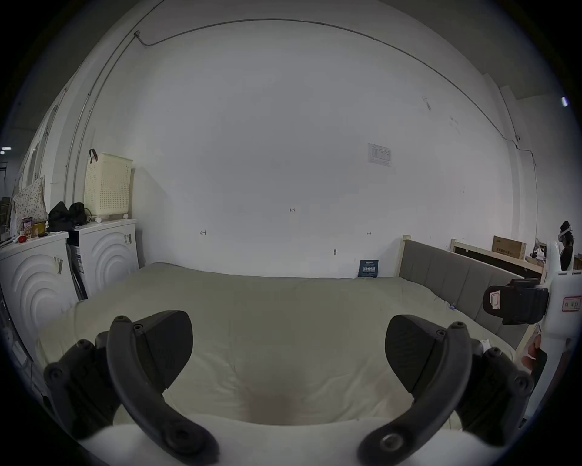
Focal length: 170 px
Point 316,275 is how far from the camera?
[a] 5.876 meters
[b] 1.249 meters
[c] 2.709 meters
b
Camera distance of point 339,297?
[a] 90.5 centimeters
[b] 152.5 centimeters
a
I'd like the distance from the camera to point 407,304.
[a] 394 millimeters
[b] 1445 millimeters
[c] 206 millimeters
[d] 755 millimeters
d
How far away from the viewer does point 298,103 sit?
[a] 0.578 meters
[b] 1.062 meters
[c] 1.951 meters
b
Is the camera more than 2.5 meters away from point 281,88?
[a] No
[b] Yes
a
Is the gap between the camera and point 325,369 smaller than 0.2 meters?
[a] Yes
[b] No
b
